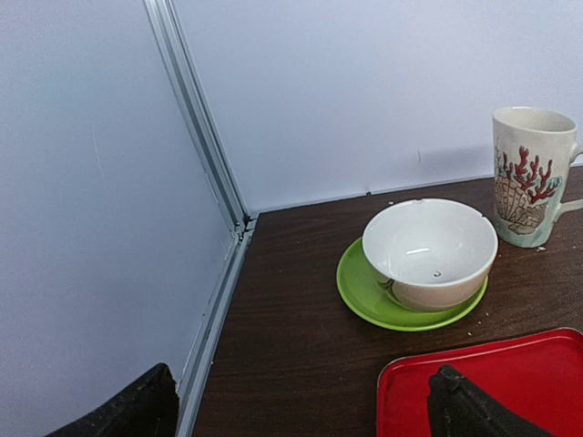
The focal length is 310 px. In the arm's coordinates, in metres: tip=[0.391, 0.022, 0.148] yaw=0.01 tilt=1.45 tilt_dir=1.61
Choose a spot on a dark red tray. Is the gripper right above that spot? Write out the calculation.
Dark red tray: pixel (531, 373)
Where the gripper would land: below the image
Gap right in the image ~ 0.152 m
Gap up in the image ~ 0.037 m
Image right, in the arm's axes = (cos(yaw), sin(yaw)) = (cos(0.01), sin(0.01)) = (1.000, 0.010)
Image up, in the arm's axes = (-sin(yaw), cos(yaw)) = (-0.010, 1.000)
Move = gap right * image right + gap up * image up = 0.152 * (1.000, 0.010) + 0.037 * (-0.010, 1.000) = (0.152, 0.039) m
Target = tip + move = (0.391, 0.022) + (0.152, 0.039) = (0.543, 0.061) m
Length of the move = sqrt(0.152**2 + 0.039**2) = 0.157 m
Lined up (within 0.02 m)? 0.157 >= 0.02, so no
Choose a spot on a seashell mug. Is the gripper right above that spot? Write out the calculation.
Seashell mug: pixel (535, 146)
Where the gripper would land: below the image
Gap right in the image ~ 0.215 m
Gap up in the image ~ 0.170 m
Image right, in the arm's axes = (cos(yaw), sin(yaw)) = (cos(0.01), sin(0.01)) = (1.000, 0.010)
Image up, in the arm's axes = (-sin(yaw), cos(yaw)) = (-0.010, 1.000)
Move = gap right * image right + gap up * image up = 0.215 * (1.000, 0.010) + 0.170 * (-0.010, 1.000) = (0.213, 0.172) m
Target = tip + move = (0.391, 0.022) + (0.213, 0.172) = (0.604, 0.194) m
Length of the move = sqrt(0.213**2 + 0.172**2) = 0.274 m
Lined up (within 0.02 m)? 0.274 >= 0.02, so no
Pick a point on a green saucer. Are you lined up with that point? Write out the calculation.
Green saucer: pixel (371, 300)
Where the gripper would land: below the image
Gap right in the image ~ 0.037 m
Gap up in the image ~ 0.148 m
Image right, in the arm's axes = (cos(yaw), sin(yaw)) = (cos(0.01), sin(0.01)) = (1.000, 0.010)
Image up, in the arm's axes = (-sin(yaw), cos(yaw)) = (-0.010, 1.000)
Move = gap right * image right + gap up * image up = 0.037 * (1.000, 0.010) + 0.148 * (-0.010, 1.000) = (0.036, 0.148) m
Target = tip + move = (0.391, 0.022) + (0.036, 0.148) = (0.427, 0.170) m
Length of the move = sqrt(0.036**2 + 0.148**2) = 0.152 m
Lined up (within 0.02 m)? 0.152 >= 0.02, so no
